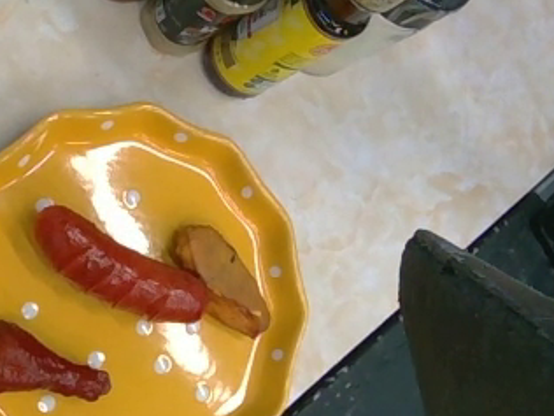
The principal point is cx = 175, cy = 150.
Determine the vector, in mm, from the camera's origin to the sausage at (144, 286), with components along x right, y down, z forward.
-15, 64, 359
